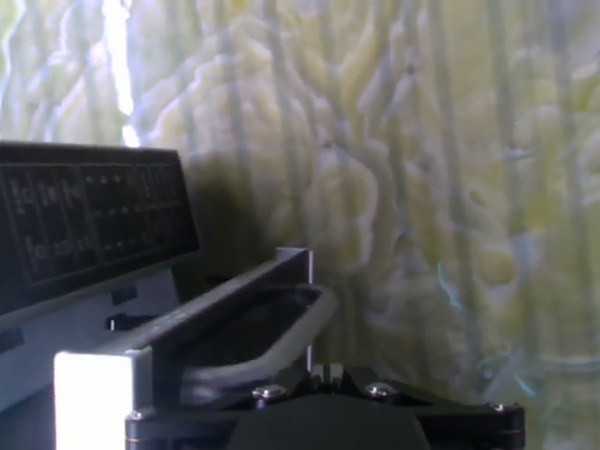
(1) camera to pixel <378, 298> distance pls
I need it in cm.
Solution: about 42.7 centimetres
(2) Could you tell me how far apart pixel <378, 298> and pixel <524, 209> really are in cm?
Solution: about 12.5 centimetres
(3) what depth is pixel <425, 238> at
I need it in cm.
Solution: about 41.4 centimetres
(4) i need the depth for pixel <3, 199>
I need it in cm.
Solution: about 25.8 centimetres
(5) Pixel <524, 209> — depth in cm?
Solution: about 39.4 centimetres
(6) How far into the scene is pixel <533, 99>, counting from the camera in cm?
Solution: about 38.5 centimetres
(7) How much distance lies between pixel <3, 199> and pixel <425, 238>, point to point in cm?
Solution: about 27.3 centimetres
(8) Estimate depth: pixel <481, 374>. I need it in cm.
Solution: about 41.3 centimetres
